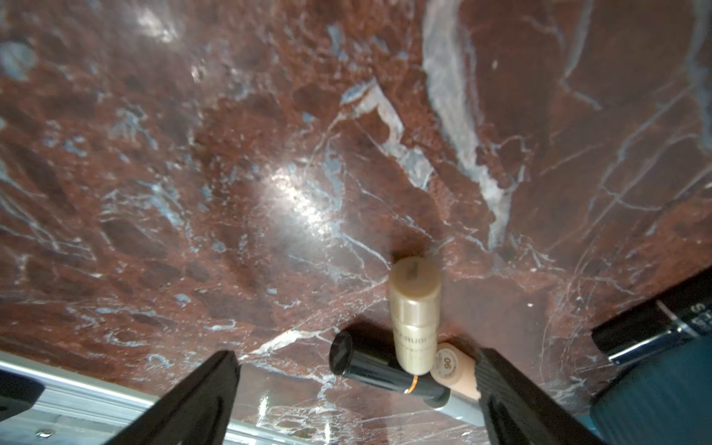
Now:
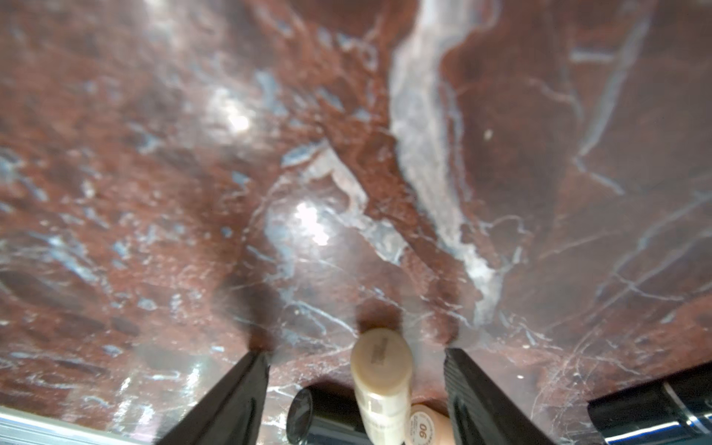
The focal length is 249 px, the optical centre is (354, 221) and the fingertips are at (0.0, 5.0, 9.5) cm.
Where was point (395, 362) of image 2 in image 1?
[426, 277]
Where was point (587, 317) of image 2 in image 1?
[583, 234]
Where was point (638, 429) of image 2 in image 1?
[637, 343]
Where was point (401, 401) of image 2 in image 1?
[431, 311]
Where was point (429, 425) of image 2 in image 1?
[453, 358]
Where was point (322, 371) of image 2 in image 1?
[358, 310]
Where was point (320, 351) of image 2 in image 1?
[358, 287]
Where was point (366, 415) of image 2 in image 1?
[401, 330]
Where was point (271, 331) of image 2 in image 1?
[318, 268]
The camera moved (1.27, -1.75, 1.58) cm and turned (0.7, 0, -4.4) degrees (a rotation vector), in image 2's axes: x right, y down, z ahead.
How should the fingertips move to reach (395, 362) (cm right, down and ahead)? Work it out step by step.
Match in image 1: (426, 277)
Lens distortion: small
Corrected for the turn = (426, 277) rotated by (-0.7, 0, 4.4) degrees = (422, 286)
Parallax in y = 286 - 362 = -76 px
Pixels from centre = 286 - 221 = 65 px
Depth = (focal length * move down - pixels from centre * move ahead) / parallax = (249 * (-1.75) - 65 * 1.58) / (-76) = (-435.75 - 102.7) / (-76) = -538.45 / (-76) = 7.1 cm
Right of the camera ≈ 1.2 cm
Down from the camera ≈ 3.8 cm
Offset = (right, down, depth) - fingertips = (1.2, 3.8, 7.1) - (0.0, 5.0, 9.5) = (1.2, -1.2, -2.4) cm
Between the fingers? no
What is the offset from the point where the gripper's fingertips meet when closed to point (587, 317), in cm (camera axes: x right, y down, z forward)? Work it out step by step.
Match in image 1: (583, 234)
Lens distortion: small
Corrected for the turn = (583, 234) rotated by (-0.7, 0, 4.4) degrees = (581, 255)
Parallax in y = 255 - 317 = -62 px
Pixels from centre = 255 - 221 = 34 px
Depth = (focal length * move down - pixels from centre * move ahead) / parallax = (249 * (-1.75) - 34 * 1.58) / (-62) = (-435.75 - 53.72) / (-62) = -489.47 / (-62) = 7.9 cm
Right of the camera = (x - centre x) * depth / focal length = (587 - 354) * 7.9 / 249 = 7.4 cm
Down from the camera = (y - centre y) * depth / focal length = (317 - 221) * 7.9 / 249 = 3.0 cm
Offset = (right, down, depth) - fingertips = (7.4, 3.0, 7.9) - (0.0, 5.0, 9.5) = (7.4, -2.0, -1.6) cm
Between the fingers? no
